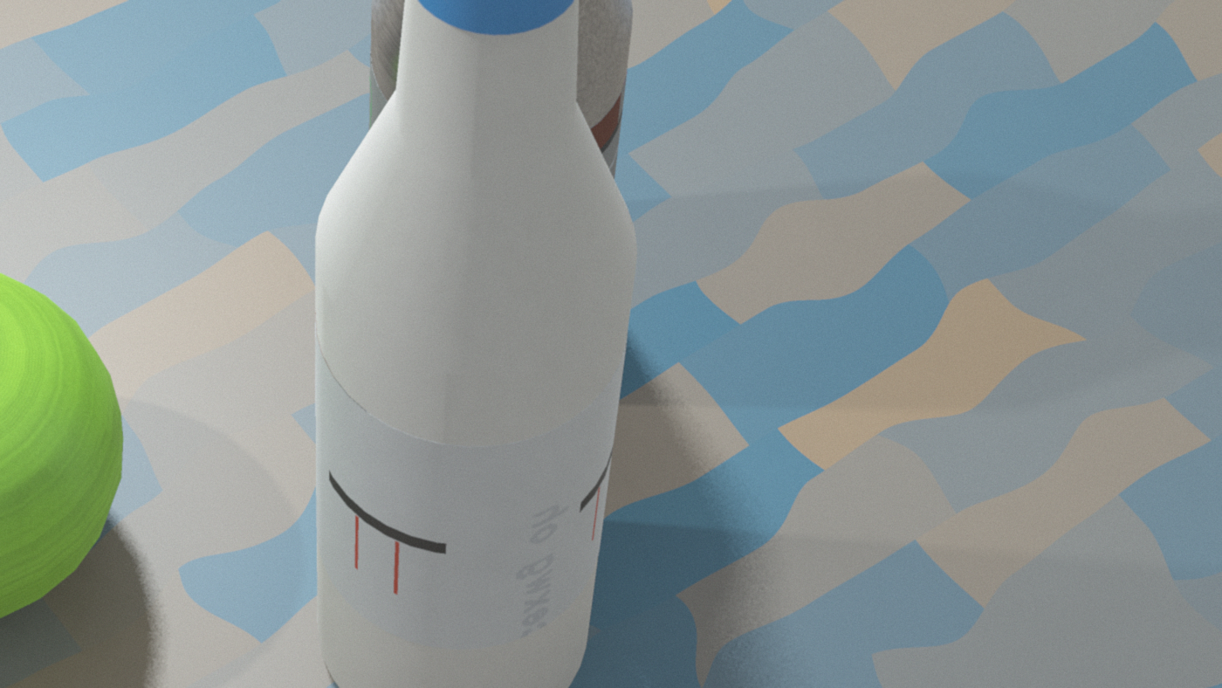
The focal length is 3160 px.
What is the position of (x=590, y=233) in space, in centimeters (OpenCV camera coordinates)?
(-0.4, -2.0, 56.7)

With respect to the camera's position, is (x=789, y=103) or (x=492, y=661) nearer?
(x=492, y=661)

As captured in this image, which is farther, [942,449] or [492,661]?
[942,449]

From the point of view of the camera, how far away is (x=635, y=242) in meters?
0.59

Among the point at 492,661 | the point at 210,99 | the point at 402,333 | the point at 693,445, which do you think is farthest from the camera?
the point at 210,99

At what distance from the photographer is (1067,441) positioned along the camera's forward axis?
2.431ft

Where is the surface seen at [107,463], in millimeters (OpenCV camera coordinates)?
(-106, 25, 666)

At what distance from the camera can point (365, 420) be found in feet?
1.95

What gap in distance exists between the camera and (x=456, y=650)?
2.135ft

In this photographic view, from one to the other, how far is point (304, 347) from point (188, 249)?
4.0 cm

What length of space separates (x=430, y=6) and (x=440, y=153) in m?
0.04

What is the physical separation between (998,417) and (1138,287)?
5.5 centimetres

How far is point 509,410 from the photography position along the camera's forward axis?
1.909 feet

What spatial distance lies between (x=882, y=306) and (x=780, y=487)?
59 millimetres

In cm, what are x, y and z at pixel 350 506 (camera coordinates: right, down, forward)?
(-5.2, 3.2, 62.4)

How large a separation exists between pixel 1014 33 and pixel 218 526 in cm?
25.0

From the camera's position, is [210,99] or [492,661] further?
[210,99]

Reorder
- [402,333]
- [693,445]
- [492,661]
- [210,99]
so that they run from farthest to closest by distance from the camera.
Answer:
[210,99] > [693,445] > [492,661] > [402,333]

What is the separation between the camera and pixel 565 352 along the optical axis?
57.5 cm

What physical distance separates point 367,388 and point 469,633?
0.262 ft

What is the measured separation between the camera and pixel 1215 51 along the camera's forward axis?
0.82 metres

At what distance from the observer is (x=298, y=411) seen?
2.395 feet

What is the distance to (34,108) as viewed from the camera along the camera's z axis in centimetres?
77.7
